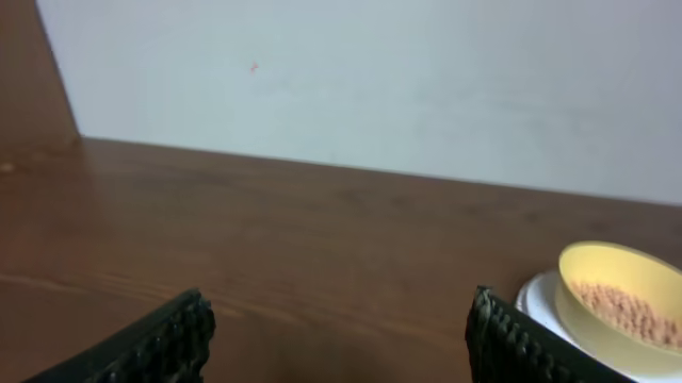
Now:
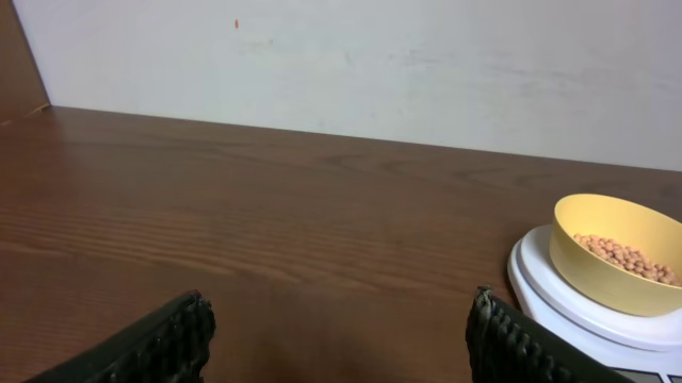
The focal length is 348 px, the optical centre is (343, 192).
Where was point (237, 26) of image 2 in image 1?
[256, 67]
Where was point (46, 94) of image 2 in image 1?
[76, 125]
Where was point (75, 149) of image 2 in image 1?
[99, 181]
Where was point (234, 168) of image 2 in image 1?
[248, 203]
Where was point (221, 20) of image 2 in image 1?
[239, 60]
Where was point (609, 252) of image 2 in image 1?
[616, 306]
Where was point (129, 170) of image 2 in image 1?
[149, 204]
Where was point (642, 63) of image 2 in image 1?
[653, 102]
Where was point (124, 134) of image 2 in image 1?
[145, 166]
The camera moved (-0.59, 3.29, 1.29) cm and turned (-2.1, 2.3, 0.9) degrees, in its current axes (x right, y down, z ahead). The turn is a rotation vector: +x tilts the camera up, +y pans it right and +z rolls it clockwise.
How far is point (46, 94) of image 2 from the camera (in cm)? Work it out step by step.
Same point in image 1: (76, 125)
Lens distortion: small
Corrected for the turn = (76, 125) rotated by (2.1, -2.3, -0.9) degrees = (50, 114)
Parallax in y = 114 - 94 = 20 px
Pixels from centre = 114 - 192 = -78 px
Depth = (focal length × move down - pixels from centre × move ahead) / parallax = (348 × 3.29 - (-78) × 1.29) / 20 = (1144.92 - (-100.62)) / 20 = 1245.54 / 20 = 62.3 cm
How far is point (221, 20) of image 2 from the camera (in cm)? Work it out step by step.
Same point in image 1: (239, 60)
Lens distortion: small
Corrected for the turn = (239, 60) rotated by (2.1, -2.3, -0.9) degrees = (220, 45)
Parallax in y = 45 - 20 = 25 px
Pixels from centre = 45 - 192 = -147 px
Depth = (focal length × move down - pixels from centre × move ahead) / parallax = (348 × 3.29 - (-147) × 1.29) / 25 = (1144.92 - (-189.63)) / 25 = 1334.55 / 25 = 53.4 cm
